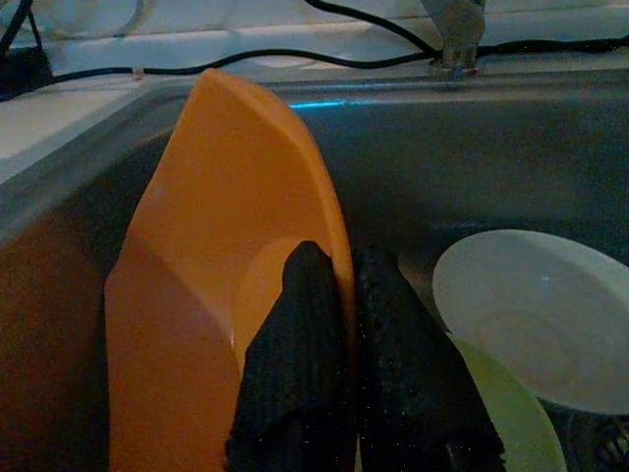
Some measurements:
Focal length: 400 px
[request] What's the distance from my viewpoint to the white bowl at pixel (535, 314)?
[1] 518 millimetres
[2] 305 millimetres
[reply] 2
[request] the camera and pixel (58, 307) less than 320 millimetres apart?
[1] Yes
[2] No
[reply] 1
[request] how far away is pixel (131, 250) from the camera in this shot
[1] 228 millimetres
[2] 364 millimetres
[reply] 1
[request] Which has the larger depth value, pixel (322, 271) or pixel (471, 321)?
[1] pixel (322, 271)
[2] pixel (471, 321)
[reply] 2
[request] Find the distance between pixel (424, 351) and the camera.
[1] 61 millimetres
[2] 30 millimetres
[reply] 1
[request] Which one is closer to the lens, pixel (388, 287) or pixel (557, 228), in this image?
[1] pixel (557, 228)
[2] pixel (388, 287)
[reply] 2
